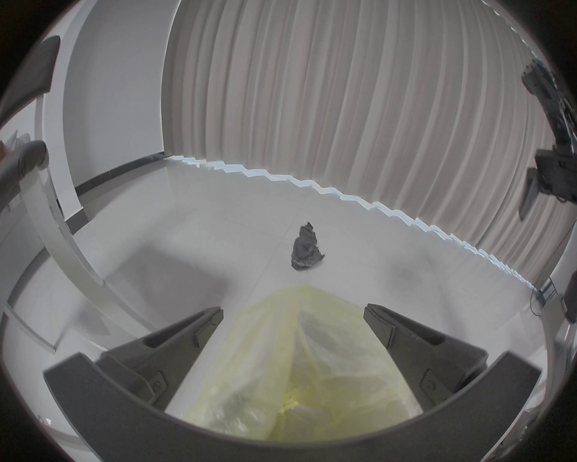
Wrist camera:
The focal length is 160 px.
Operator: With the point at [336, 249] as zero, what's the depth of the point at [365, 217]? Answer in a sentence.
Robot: The range offset of the point at [365, 217] beyond the point at [336, 249] is 0.301 m.
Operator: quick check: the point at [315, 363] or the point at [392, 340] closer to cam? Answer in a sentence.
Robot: Of the point at [315, 363] and the point at [392, 340], the lower depth value goes to the point at [392, 340].
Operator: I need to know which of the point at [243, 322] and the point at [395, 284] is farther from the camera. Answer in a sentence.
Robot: From the camera's viewpoint, the farther of the point at [243, 322] and the point at [395, 284] is the point at [395, 284].
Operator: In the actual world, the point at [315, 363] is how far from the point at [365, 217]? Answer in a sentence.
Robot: Going straight from the point at [315, 363] to the point at [365, 217] covers 0.890 m.
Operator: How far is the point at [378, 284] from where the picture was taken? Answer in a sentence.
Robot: The point at [378, 284] is at a depth of 0.526 m.
